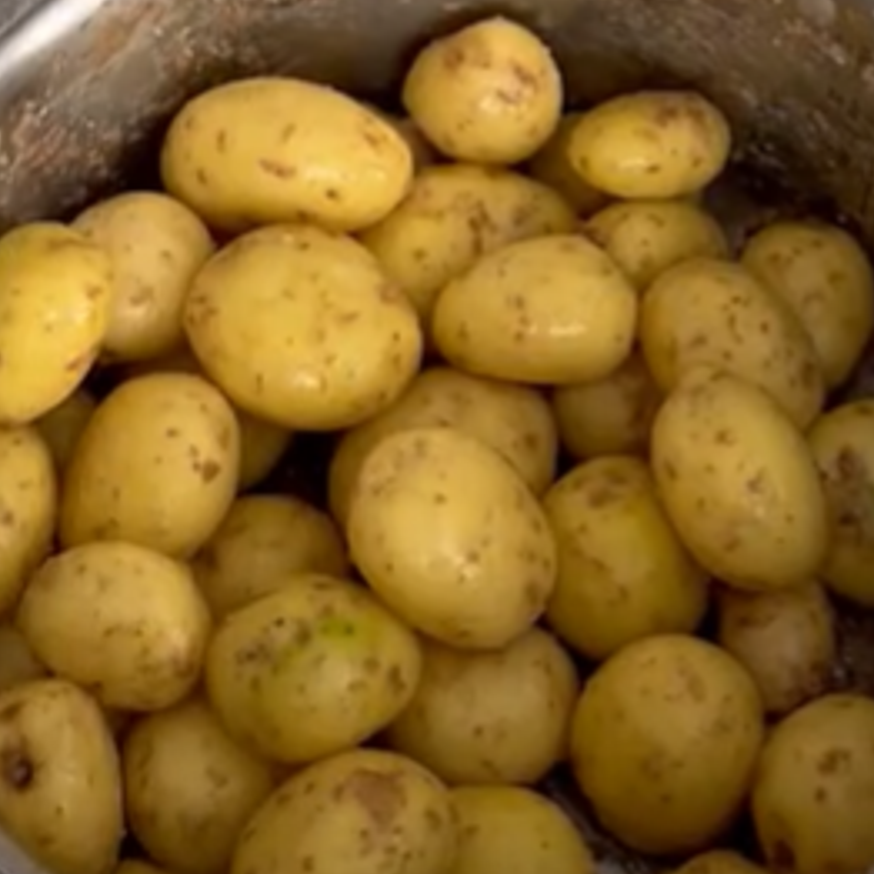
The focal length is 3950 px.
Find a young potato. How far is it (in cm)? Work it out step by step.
Position in the image: (285, 158)
Endpoints: (165, 148), (411, 168)
Size in the image = √((411 − 165)² + (168 − 148)²) = 247 px
Physical size ≈ 5.2 cm
Depth = focal length × physical size / size in the image = 3950 × 5.2 / 247 = 83.2 cm
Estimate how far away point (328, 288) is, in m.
0.81
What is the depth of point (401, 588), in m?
0.78
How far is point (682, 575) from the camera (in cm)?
81.6
